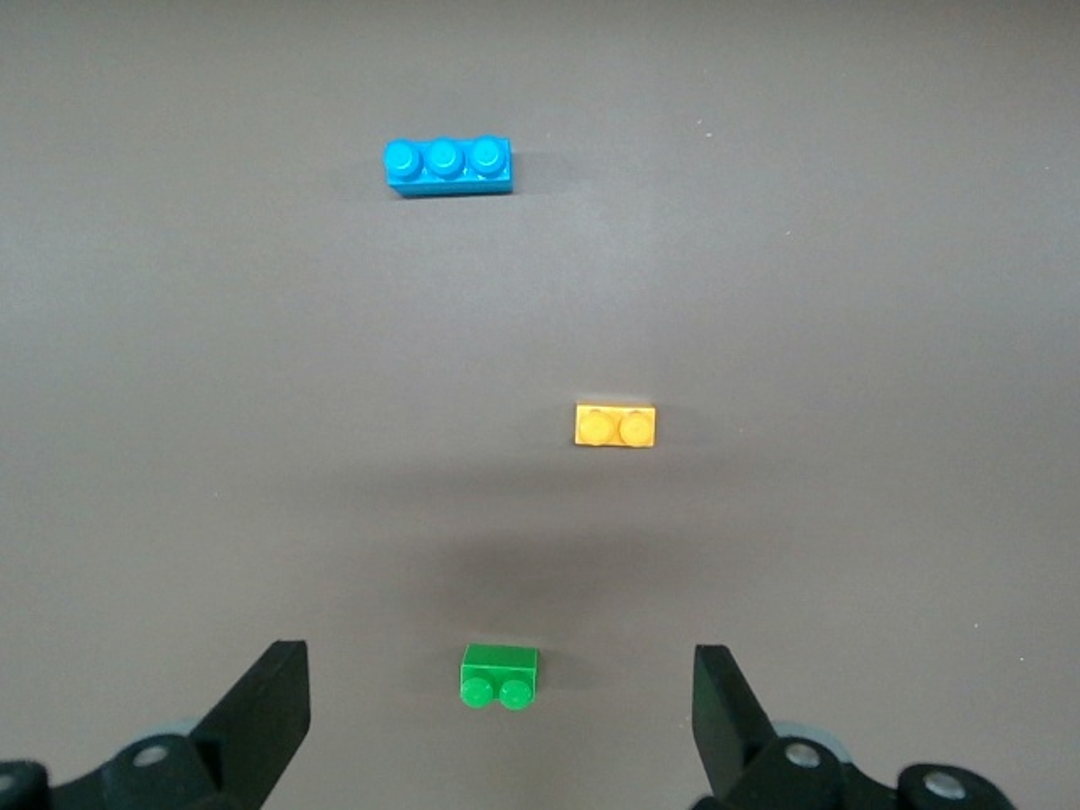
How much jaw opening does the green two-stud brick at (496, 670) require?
I'd estimate 4.3 cm.
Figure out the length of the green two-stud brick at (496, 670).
I'd put the green two-stud brick at (496, 670) at 6.2 cm.
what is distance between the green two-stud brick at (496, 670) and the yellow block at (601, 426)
Close to 22.6 cm.
